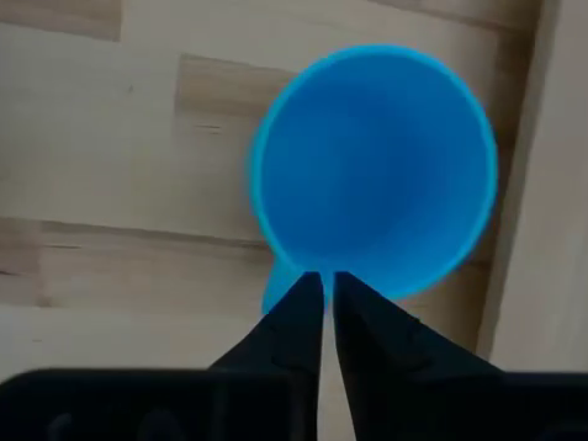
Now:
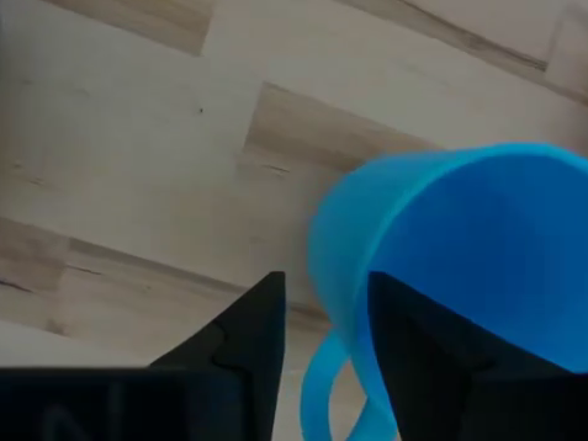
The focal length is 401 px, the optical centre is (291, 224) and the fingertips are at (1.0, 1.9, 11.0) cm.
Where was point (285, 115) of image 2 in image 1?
[206, 79]
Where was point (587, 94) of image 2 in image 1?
[462, 13]
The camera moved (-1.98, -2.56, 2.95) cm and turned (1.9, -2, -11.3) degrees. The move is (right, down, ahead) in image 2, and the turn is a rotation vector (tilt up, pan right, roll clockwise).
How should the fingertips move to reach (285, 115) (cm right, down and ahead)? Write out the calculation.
In image 1: (206, 79)
Lens distortion: small
With the camera's turn undone = (206, 79) rotated by (-1.9, 2, 11.3) degrees = (250, 82)
Disparity in x = 250 - 285 = -35 px
Pixels from centre = 250 - 291 = -41 px
Depth = (focal length * move right - pixels from centre * move ahead) / disparity = (401 * (-1.98) - (-41) * 2.95) / (-35) = (-793.98 - (-120.95)) / (-35) = -673.03 / (-35) = 19.2 cm
Right of the camera = (x - centre x) * depth / focal length = (285 - 291) * 19.2 / 401 = -0.3 cm
Down from the camera = (y - centre y) * depth / focal length = (115 - 224) * 19.2 / 401 = -5.2 cm
From the fingertips = (right, down, depth) - fingertips = (-0.3, -5.2, 19.2) - (1.0, 1.9, 11.0) = (-1.3, -7.1, 8.2) cm
Between the fingers? no
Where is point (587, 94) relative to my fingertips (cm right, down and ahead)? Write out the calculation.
In image 1: (462, 13)
Lens distortion: small
With the camera's turn undone = (462, 13) rotated by (-1.9, 2, 11.3) degrees = (513, 65)
Disparity in x = 513 - 587 = -74 px
Pixels from centre = 513 - 291 = 222 px
Depth = (focal length * move right - pixels from centre * move ahead) / disparity = (401 * (-1.98) - 222 * 2.95) / (-74) = (-793.98 - 654.9) / (-74) = -1448.88 / (-74) = 19.6 cm
Right of the camera: about 14.7 cm
Down from the camera: about -6.5 cm
From the fingertips = (right, down, depth) - fingertips = (14.7, -6.5, 19.6) - (1.0, 1.9, 11.0) = (13.7, -8.4, 8.6) cm
Between the fingers? no
